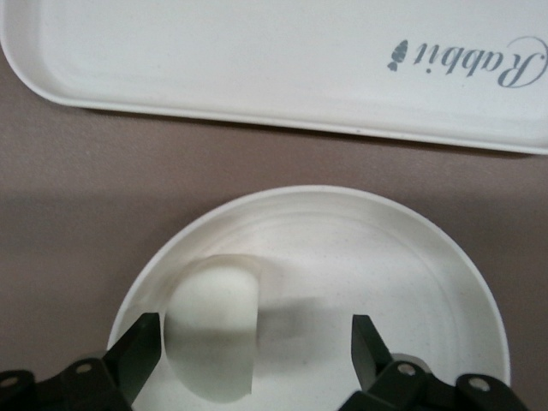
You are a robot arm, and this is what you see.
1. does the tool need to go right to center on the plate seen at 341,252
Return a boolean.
true
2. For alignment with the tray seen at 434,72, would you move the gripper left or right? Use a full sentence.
To grasp the tray seen at 434,72, the jaws have to slide right.
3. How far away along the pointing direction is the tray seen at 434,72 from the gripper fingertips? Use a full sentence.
Along where the gripper points, the separation between its tips and the tray seen at 434,72 is 0.7 in.
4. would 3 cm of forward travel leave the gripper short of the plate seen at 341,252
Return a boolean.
false
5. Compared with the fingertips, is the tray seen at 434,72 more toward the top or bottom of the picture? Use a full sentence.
The tray seen at 434,72 is nearer the top of the picture than the fingertips.
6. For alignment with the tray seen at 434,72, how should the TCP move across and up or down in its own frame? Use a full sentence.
The sideways and vertical offset from the gripper's axis to the tray seen at 434,72 is 3.6 in right and 5.2 in up.
